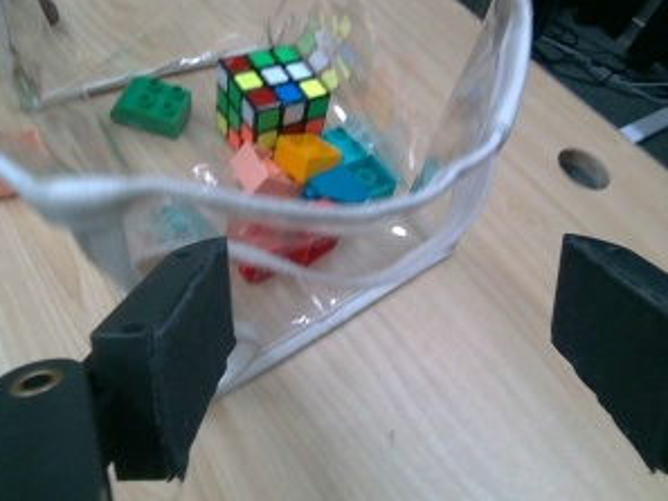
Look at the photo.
### Measured side to side, is the cube seen at (271, 93) larger than 3 cm?
Yes

### Before I do anything, I need to know how wide the green brick seen at (151, 106) is. In centimetres, please. Just the number.
4.4

### Quick one: depth of the orange block seen at (304, 156), in centimetres? Just the number.
30.5

